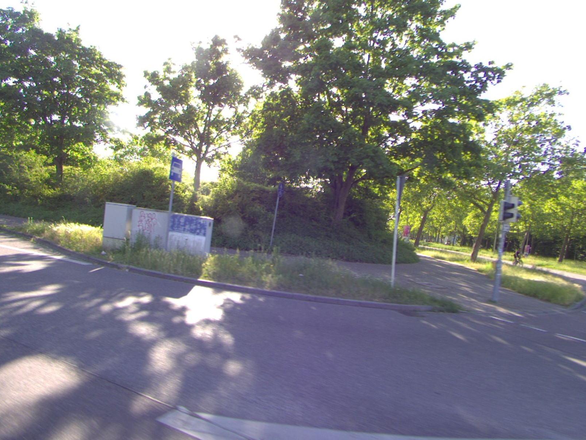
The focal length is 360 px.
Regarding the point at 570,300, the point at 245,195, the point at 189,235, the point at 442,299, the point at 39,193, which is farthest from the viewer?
the point at 39,193

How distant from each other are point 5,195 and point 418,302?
25.3m

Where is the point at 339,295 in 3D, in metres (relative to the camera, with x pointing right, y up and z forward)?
(1.07, -1.70, 8.44)

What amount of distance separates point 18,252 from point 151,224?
3.30 m

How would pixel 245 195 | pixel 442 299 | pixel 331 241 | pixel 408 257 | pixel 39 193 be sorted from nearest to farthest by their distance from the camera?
pixel 442 299 → pixel 245 195 → pixel 331 241 → pixel 408 257 → pixel 39 193

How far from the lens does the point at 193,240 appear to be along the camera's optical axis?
32.0 feet

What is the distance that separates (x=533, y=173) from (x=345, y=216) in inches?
454

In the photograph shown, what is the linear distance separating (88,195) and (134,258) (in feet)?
40.4

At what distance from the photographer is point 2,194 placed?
2062 cm

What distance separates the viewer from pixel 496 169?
21667 mm

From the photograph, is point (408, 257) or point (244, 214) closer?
point (244, 214)

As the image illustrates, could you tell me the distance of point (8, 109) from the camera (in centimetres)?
1988

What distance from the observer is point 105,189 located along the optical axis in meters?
19.3

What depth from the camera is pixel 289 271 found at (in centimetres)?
968

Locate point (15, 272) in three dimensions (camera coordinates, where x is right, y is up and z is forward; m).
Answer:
(-5.30, -0.96, 6.63)

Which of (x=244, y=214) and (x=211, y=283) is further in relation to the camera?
(x=244, y=214)

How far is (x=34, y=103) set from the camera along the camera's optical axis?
18.8 m

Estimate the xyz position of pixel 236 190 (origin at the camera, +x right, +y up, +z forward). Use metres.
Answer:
(-2.85, 1.44, 18.13)

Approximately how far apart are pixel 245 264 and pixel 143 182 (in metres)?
11.5

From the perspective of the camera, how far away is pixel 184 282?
7.99 meters

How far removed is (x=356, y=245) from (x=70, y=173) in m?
17.9

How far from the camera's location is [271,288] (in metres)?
8.19

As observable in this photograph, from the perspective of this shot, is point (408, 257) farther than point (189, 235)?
Yes
